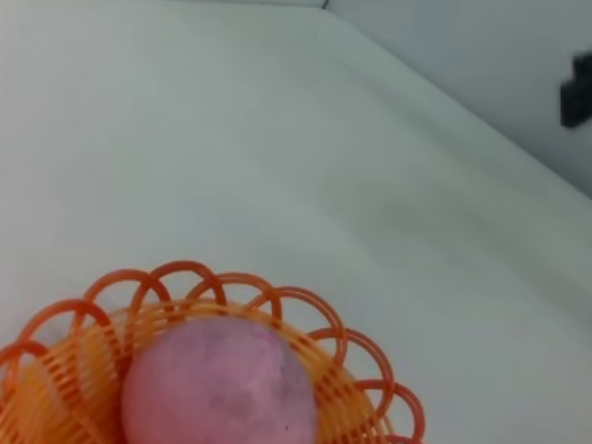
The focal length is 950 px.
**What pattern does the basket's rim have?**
Looped, scalloped edging

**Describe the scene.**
An orange woven basket holding a round, pinkish object sits at the bottom left of the view. Around it is a plain, pale surface with soft shadows. A blurry dark object shows at the right edge.

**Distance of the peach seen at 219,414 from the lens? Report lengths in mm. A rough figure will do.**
280

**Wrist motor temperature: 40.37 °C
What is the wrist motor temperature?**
The wrist motor temperature is 40.37 °C.

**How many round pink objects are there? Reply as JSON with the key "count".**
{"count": 1}

